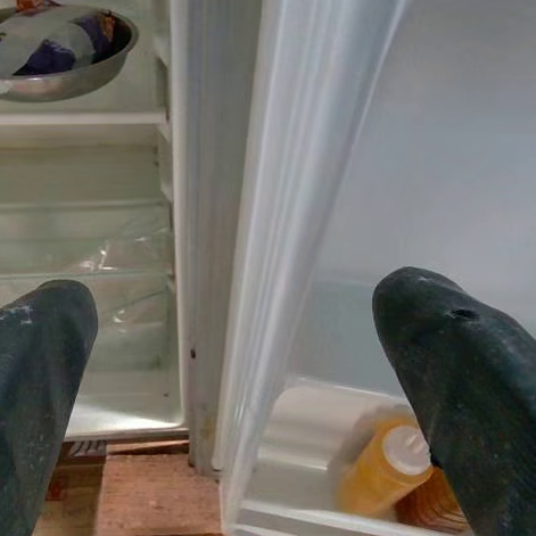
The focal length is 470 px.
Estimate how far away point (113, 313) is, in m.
0.558
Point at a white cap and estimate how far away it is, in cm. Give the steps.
Location: (405, 448)
Edge pixels: (395, 428), (417, 473)
Apparent span = sqrt((417 - 395)**2 + (473 - 428)**2) = 50 px
Actual span ~ 4.0 cm
Distance = focal length * actual span / apparent span = 470 * 4.0 / 50 = 37.6 cm
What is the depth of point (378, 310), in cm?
10.2
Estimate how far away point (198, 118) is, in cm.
23.4
